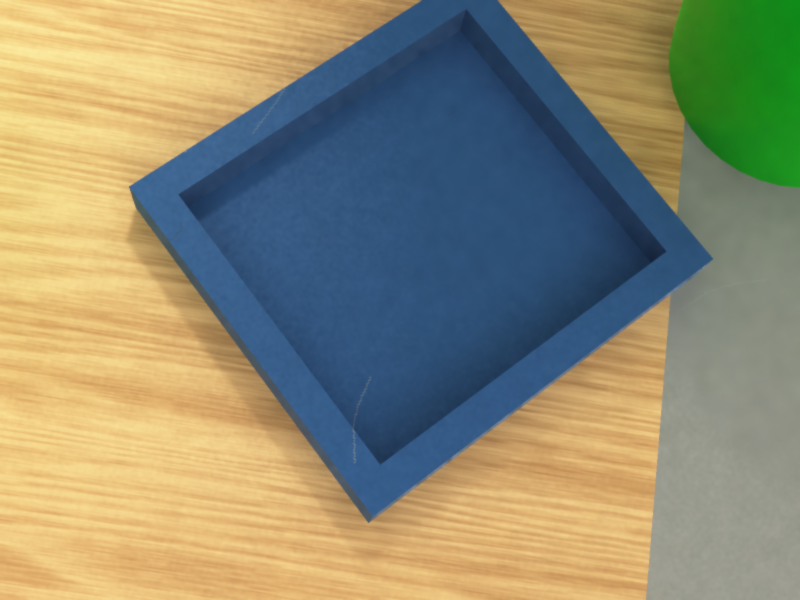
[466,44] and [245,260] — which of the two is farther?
[466,44]

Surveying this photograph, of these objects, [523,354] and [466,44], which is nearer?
[523,354]

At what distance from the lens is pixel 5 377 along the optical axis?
0.27 meters

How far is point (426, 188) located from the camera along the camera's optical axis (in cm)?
29.2

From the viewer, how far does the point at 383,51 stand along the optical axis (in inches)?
11.40

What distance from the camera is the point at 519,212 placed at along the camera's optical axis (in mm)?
293

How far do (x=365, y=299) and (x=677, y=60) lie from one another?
0.10 meters

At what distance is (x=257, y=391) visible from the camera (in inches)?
10.94

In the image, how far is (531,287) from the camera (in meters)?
0.29

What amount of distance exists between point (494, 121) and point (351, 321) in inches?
2.46

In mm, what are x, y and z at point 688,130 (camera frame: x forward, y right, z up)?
(307, 73, 43)

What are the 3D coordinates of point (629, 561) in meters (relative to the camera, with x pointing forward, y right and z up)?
(0.275, 0.052, -0.059)

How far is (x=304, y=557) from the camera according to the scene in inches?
10.57

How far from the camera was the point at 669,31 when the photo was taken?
31.4 cm

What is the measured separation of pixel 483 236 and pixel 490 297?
15mm

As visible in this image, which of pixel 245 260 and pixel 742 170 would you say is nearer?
pixel 245 260

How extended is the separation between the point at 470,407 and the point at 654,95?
9.9 cm

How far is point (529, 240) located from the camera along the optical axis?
0.29 metres

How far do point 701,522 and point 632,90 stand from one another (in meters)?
0.11

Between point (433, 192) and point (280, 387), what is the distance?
63mm

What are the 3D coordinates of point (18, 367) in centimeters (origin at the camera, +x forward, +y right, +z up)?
(27.4, -8.6, -1.5)
